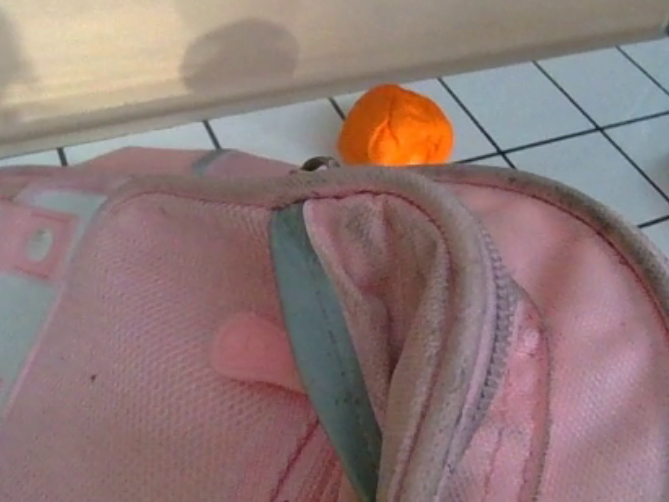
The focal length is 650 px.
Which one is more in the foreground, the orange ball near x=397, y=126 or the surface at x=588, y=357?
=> Should be the surface at x=588, y=357.
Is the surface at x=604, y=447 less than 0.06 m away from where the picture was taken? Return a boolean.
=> False
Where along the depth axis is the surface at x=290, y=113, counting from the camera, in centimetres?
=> It's roughly 49.7 cm from the lens.
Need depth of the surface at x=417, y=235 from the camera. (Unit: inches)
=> Maybe 4.0 in.
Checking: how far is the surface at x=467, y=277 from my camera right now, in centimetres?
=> Estimated at 8.8 cm.
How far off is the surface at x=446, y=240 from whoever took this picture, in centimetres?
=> The depth is 9.5 cm.
